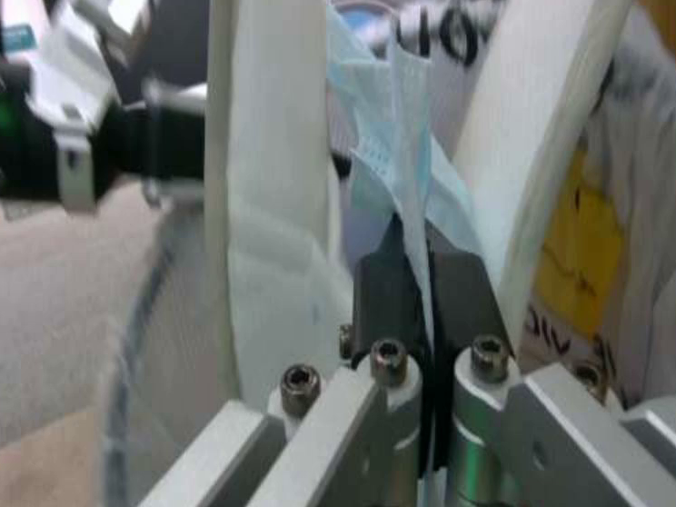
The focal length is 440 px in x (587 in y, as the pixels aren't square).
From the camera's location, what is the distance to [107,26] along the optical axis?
20.5 centimetres

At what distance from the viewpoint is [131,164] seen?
0.689 ft

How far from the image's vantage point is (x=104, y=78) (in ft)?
0.672

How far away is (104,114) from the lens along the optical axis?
201 millimetres

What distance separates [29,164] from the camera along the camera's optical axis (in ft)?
0.644

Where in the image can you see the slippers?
(265, 99)

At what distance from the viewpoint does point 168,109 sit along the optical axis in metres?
0.204

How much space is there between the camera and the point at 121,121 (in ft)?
0.671

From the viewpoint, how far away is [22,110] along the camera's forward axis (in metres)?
0.189

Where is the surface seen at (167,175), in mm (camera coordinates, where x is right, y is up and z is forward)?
(-77, 27, 207)

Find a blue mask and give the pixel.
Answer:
[388,126]
